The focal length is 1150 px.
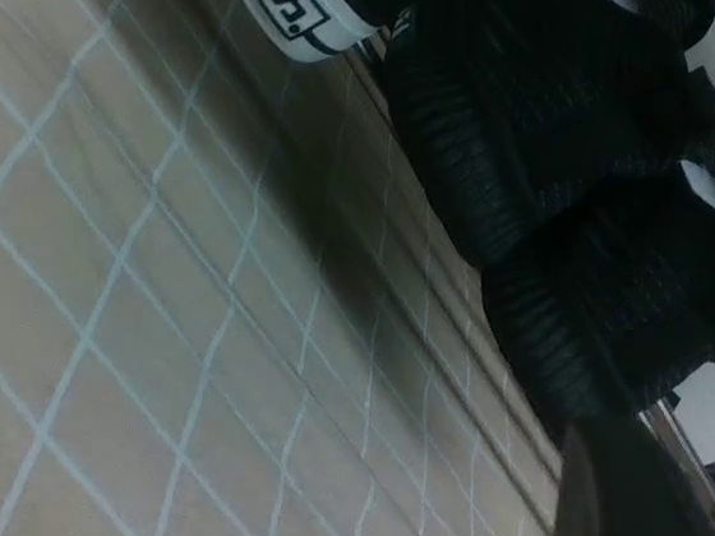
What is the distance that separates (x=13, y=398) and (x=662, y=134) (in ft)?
0.803

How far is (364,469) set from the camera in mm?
454

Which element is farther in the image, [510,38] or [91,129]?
[510,38]

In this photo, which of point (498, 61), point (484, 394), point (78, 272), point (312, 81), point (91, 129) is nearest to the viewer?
point (78, 272)

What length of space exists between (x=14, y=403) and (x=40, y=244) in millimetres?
53

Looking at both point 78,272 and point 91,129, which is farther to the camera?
point 91,129

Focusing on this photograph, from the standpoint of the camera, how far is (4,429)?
0.893ft

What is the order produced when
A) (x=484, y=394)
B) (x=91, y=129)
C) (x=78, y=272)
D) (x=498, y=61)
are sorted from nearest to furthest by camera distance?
(x=78, y=272) → (x=91, y=129) → (x=498, y=61) → (x=484, y=394)

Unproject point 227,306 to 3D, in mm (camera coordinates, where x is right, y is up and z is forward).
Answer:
(-46, -14, 404)

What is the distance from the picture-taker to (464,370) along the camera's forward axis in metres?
0.621

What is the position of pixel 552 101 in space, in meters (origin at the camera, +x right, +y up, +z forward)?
(0.067, 0.058, 0.402)

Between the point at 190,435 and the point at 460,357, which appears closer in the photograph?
the point at 190,435

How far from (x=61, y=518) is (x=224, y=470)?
0.084 meters

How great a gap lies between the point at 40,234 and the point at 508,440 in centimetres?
38.2

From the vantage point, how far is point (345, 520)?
42.2 cm

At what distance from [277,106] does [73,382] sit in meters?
0.251

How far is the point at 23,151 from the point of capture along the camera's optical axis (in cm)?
32.5

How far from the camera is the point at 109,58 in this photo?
1.297 feet

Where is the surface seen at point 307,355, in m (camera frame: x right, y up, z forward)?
(-0.020, -0.034, 0.449)

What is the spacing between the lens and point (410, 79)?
0.414 m

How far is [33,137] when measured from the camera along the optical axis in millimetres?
332

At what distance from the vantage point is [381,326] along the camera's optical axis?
1.757 ft

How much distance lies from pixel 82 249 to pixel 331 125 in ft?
0.894
